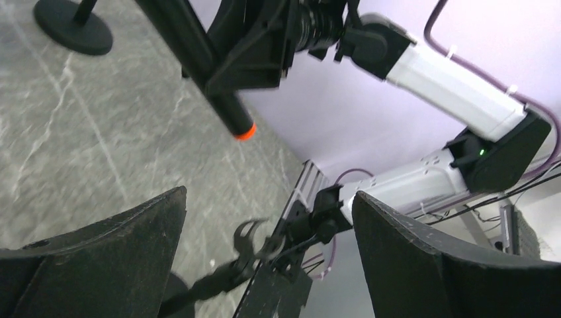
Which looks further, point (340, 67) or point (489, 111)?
point (340, 67)

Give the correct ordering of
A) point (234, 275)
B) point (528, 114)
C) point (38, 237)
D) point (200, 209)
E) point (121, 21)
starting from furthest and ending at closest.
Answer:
point (121, 21), point (200, 209), point (528, 114), point (38, 237), point (234, 275)

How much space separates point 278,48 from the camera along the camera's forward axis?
0.29 m

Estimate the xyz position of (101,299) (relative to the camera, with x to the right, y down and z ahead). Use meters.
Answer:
(-0.050, 0.039, 0.080)

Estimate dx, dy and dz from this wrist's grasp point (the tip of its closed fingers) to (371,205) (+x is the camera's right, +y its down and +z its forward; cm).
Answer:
(4.4, 0.1, -3.1)

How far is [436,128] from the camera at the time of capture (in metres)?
0.70

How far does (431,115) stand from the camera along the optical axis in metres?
0.69

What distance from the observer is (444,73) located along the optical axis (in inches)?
13.93

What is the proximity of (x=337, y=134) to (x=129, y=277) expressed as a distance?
0.73 meters

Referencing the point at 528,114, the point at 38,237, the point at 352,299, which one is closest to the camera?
the point at 38,237

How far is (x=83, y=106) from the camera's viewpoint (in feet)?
1.37

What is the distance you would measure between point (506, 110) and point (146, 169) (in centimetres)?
51.1

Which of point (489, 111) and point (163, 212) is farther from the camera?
point (489, 111)

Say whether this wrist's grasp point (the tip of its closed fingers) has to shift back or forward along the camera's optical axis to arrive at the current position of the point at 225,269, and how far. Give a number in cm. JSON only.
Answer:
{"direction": "forward", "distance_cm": 10.5}

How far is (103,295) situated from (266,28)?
24.6 centimetres

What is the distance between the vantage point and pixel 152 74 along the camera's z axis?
556 millimetres

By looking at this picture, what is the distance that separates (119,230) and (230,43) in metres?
0.26

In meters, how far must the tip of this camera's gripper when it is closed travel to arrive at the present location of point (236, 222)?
0.39

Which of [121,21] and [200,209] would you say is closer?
[200,209]

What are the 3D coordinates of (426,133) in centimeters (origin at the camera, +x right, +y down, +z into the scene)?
(36.5, -6.8, 70.8)

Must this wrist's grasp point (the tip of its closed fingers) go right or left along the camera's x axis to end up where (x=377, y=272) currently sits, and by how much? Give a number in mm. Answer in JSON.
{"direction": "right", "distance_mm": 44}

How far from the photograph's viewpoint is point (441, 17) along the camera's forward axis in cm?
59.2

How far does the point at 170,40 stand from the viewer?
0.755ft

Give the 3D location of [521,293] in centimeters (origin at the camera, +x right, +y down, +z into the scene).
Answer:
(4.1, 2.3, 4.8)

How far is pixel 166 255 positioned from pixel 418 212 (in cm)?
76.8

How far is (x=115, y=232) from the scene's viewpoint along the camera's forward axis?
0.287 feet

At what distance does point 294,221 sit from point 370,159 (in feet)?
1.05
